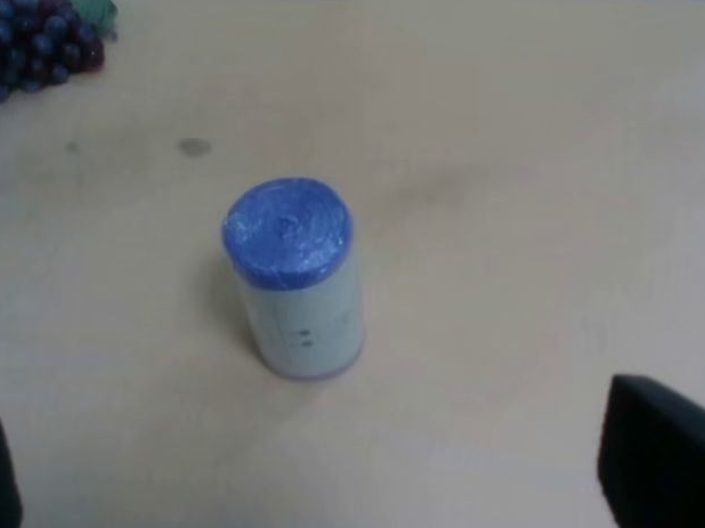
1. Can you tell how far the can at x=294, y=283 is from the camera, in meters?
Estimated at 0.327 m.
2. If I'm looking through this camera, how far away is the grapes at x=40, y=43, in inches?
Roughly 21.7 in from the viewpoint.
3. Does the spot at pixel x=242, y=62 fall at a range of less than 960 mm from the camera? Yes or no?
yes
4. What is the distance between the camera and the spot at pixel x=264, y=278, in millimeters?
It's 326 mm away.
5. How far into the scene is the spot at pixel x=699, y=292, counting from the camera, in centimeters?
I'd estimate 43.9 cm.
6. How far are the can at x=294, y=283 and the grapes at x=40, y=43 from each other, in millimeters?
They're about 358 mm apart.
